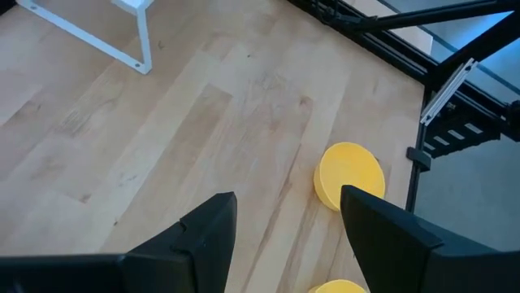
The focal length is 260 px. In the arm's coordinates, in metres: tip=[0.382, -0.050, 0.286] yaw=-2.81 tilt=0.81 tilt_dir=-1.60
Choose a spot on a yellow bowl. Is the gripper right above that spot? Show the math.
Yellow bowl: pixel (349, 167)
Where the gripper would land: (199, 239)
Offset right in the picture ≈ 0.246 m
Offset up in the picture ≈ 0.122 m
Picture right, in the arm's axes = (cos(yaw), sin(yaw)) = (cos(-2.81), sin(-2.81)) = (-0.946, -0.326)
Picture up, in the arm's axes = (-sin(yaw), cos(yaw)) = (0.326, -0.946)
Move = offset right * picture right + offset up * picture up = 0.246 * (-0.946, -0.326) + 0.122 * (0.326, -0.946) = (-0.193, -0.196) m
Target = tip + move = (0.382, -0.050) + (-0.193, -0.196) = (0.189, -0.246) m
Length of the move = sqrt((-0.193)^2 + (-0.196)^2) = 0.275 m
Lined up (within 0.02 m)? 0.275 >= 0.02, so no
